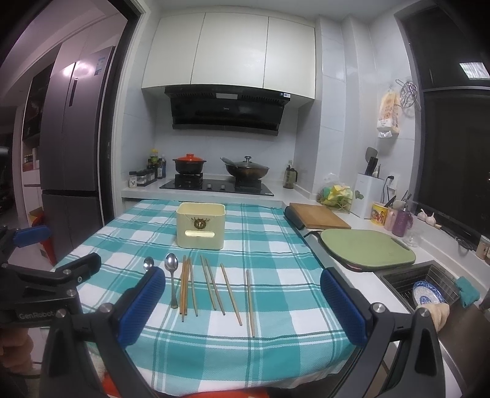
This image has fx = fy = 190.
Can you estimate how wide the cream utensil box seen at (199, 221) actually is?
(A) 8.2 cm (B) 15.4 cm (C) 54.6 cm (D) 29.0 cm
B

What distance is the cream utensil box seen at (199, 221) from the camera at?
(A) 102.2 cm (B) 180.0 cm (C) 58.1 cm (D) 316.9 cm
C

Identify whichever of the wooden board seen at (315, 217) and the larger spoon seen at (171, 260) lies farther from the camera.
(A) the larger spoon (B) the wooden board
B

Please determine how far apart the cream utensil box seen at (199, 221) and the larger spoon seen at (171, 260) are.
(A) 32.1 cm (B) 7.3 cm (C) 15.3 cm
C

